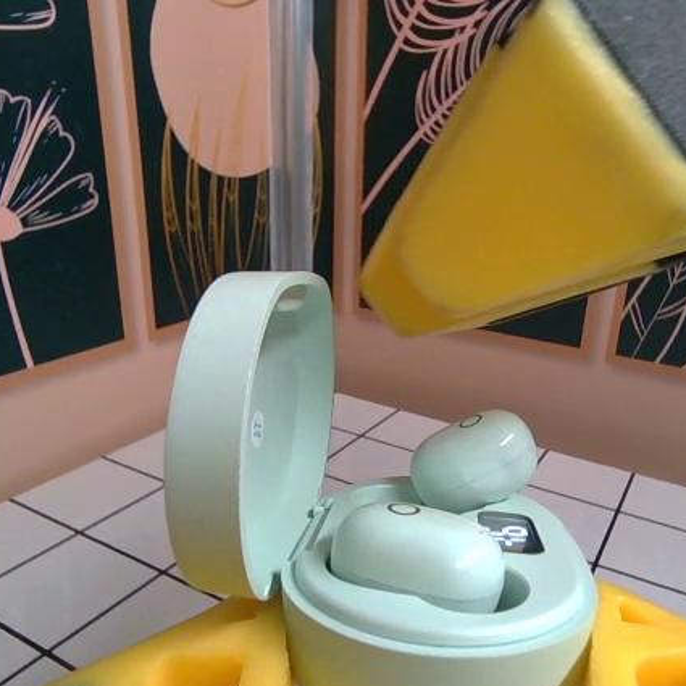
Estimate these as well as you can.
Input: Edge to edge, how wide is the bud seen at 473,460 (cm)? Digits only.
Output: 1.5
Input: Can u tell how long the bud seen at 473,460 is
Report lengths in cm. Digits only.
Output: 2.2
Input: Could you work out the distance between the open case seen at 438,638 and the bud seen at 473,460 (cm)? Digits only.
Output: 3.9
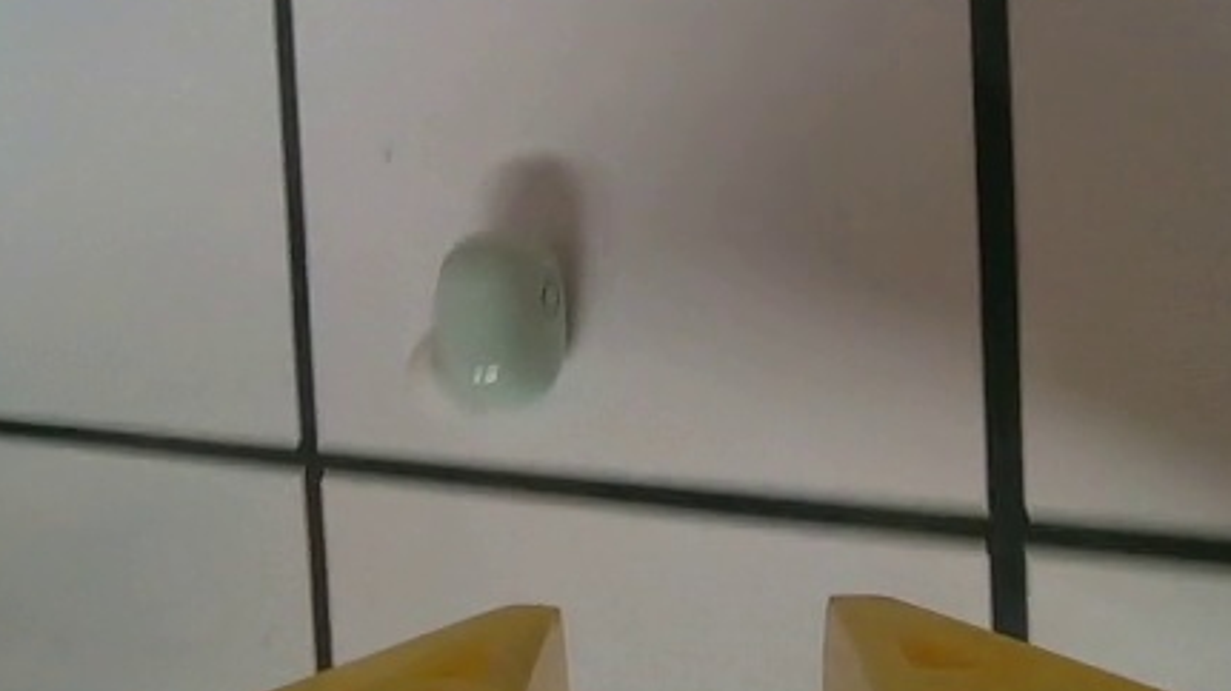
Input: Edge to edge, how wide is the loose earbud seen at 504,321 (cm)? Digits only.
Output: 1.7
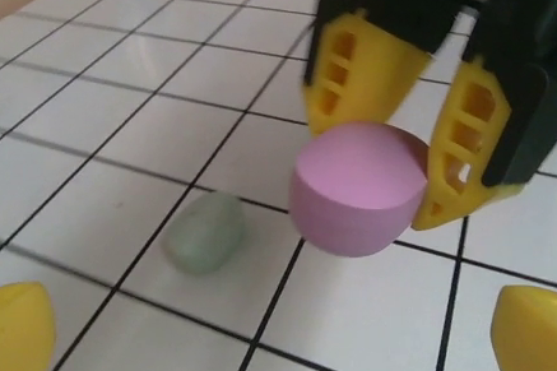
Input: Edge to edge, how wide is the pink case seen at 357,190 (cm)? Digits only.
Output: 4.1
